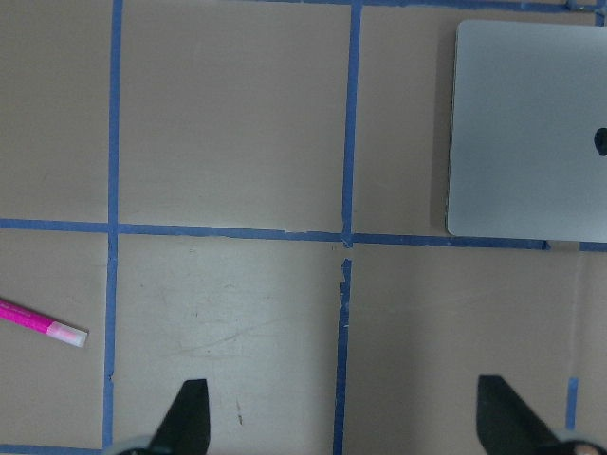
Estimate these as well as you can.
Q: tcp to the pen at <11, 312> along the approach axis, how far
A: 11.0 in ahead.
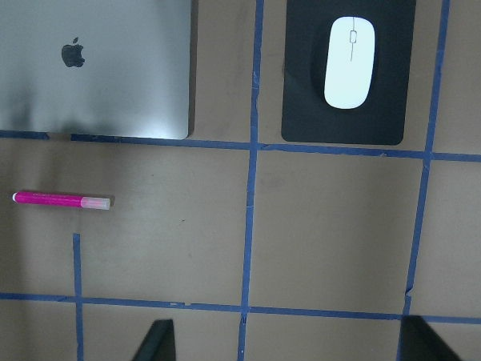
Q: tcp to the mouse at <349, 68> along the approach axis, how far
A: 13.0 in ahead.
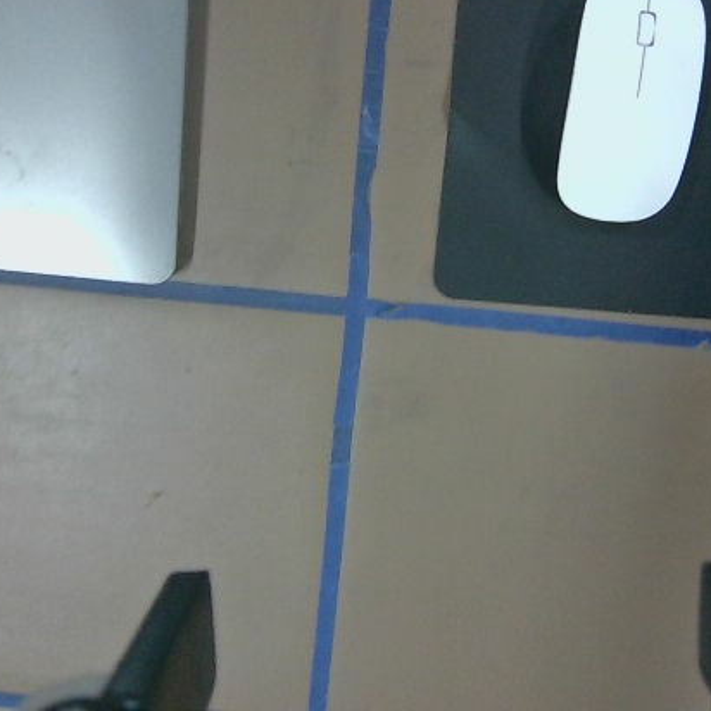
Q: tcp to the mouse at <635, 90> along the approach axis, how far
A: 8.5 in ahead.
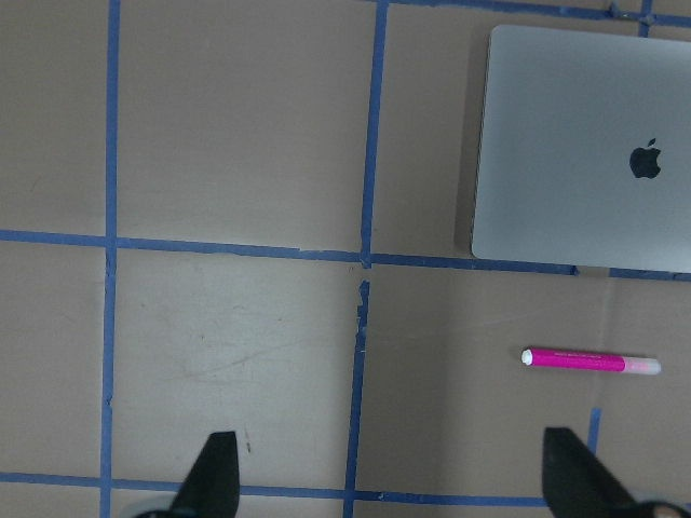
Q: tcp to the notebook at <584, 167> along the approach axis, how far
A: 12.6 in ahead.
